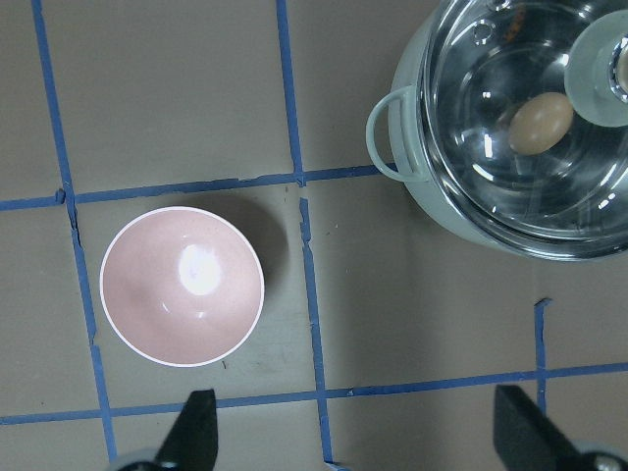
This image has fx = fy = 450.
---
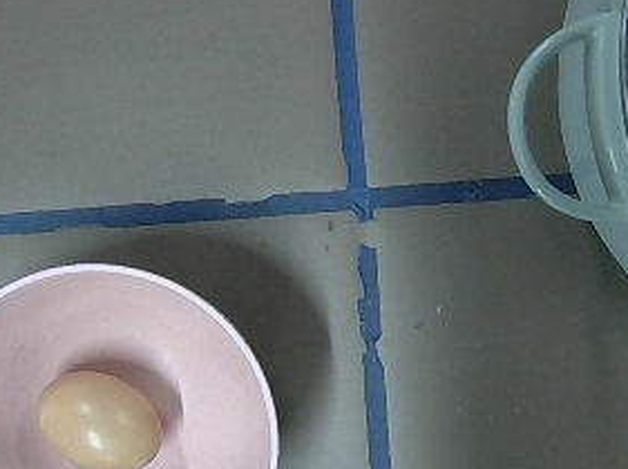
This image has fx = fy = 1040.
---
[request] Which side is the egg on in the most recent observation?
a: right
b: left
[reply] b: left
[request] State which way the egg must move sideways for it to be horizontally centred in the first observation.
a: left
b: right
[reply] a: left
